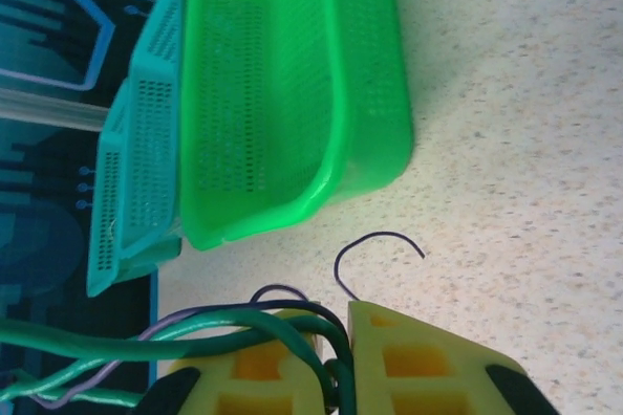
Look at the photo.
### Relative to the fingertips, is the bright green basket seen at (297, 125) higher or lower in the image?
higher

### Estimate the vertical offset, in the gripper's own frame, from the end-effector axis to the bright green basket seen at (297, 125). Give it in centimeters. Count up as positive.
-7.6

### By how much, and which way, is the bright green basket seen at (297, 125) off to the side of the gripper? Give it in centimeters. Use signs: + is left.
4.4

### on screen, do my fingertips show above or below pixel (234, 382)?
above

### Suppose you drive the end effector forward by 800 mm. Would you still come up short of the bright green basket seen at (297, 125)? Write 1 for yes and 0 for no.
0

